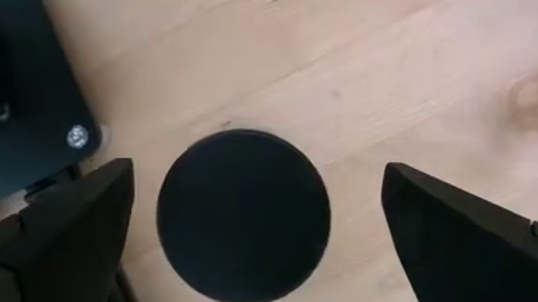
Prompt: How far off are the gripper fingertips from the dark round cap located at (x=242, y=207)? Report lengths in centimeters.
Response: 1.2

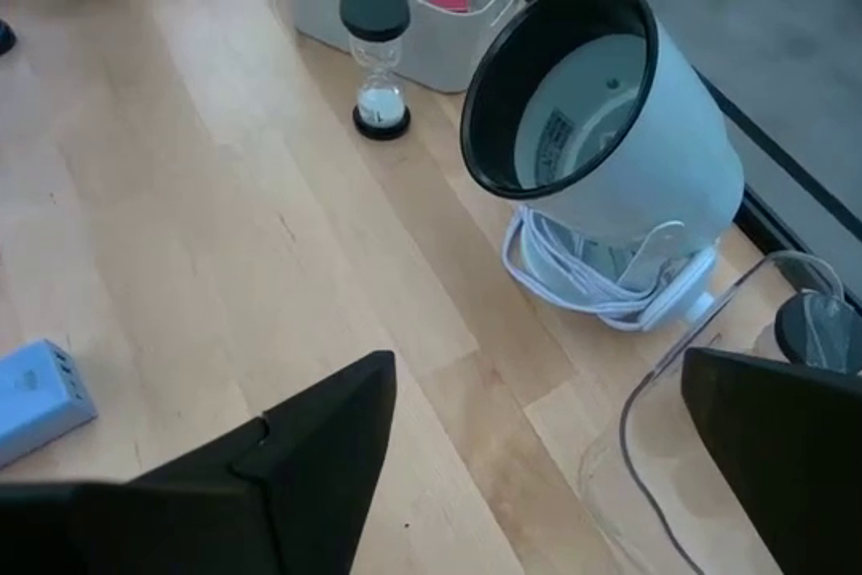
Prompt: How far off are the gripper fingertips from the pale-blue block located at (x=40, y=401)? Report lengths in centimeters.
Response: 29.1

